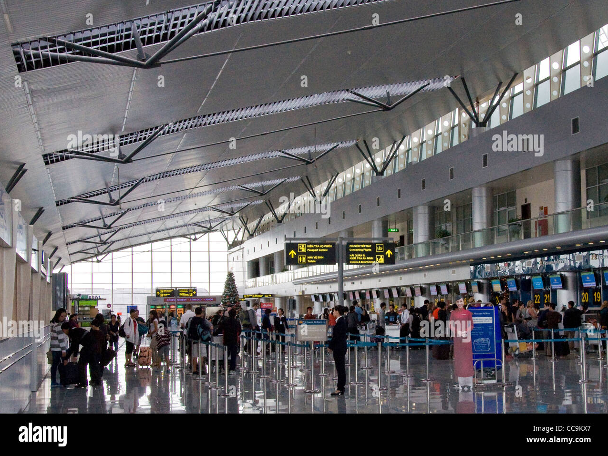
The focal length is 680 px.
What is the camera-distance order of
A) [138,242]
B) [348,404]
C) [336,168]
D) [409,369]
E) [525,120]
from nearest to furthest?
[348,404]
[409,369]
[525,120]
[336,168]
[138,242]

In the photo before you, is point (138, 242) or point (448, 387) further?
point (138, 242)

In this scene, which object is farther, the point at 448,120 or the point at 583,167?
the point at 448,120

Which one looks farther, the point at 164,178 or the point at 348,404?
the point at 164,178

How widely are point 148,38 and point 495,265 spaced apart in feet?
66.1

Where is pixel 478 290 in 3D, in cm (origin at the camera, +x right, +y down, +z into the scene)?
(795, 286, 3109)

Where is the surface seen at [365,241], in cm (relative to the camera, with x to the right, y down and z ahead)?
(274, 58, 3006)

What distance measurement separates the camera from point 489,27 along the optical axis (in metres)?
20.2

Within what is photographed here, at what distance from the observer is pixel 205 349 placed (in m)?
16.9

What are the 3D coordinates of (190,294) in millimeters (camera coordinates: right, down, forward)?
(-8937, 5238, 53634)

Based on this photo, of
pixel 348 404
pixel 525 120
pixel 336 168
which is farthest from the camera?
pixel 336 168

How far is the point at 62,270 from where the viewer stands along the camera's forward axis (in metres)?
70.5

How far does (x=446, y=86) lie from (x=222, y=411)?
18.9 meters

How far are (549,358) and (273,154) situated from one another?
17.1m

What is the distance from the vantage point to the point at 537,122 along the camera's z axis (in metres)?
25.0

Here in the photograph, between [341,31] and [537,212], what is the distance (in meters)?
16.7

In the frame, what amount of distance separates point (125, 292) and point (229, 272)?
1512 cm

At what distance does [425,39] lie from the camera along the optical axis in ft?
64.5

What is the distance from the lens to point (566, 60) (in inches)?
999

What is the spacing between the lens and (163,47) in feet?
44.6

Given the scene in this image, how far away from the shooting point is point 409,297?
39.0 m

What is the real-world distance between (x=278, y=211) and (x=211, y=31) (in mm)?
46022

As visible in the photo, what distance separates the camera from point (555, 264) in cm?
2602
